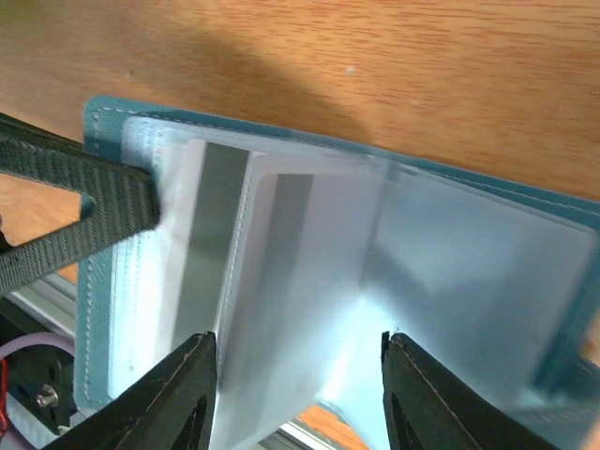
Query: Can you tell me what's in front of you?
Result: I see an open teal, stitched holder with clear plastic sleeves lying on a wood-grain surface, with a dark ridged strap-like piece at the left and my gripper's fingers reaching in from below.
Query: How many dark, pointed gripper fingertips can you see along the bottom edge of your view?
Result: Two fingertips
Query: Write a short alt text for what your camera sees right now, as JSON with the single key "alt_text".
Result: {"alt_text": "Dark gripper fingers over an open teal wallet-like item with clear plastic sleeves on a wooden surface"}
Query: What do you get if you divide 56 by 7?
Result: Dividing 56 by 7 gives 8.
Query: Which sits further from the lens, the point at [64, 321] or the point at [156, 125]? Tell me briefly.
Result: The point at [64, 321], it's more distant.
Query: which one closer to camera, the point at [518, 99] or the point at [363, 368]? Tell me briefly.
Result: The point at [518, 99], by the look of it.
Query: what is distance between the point at [538, 95] and the point at pixel [300, 281]
Tell me briefly.
Result: roughly 8.0 centimetres
Query: in the picture how much farther away the point at [329, 90] is than the point at pixel [300, 281]
Tell me briefly.
Result: 2.1 centimetres farther.
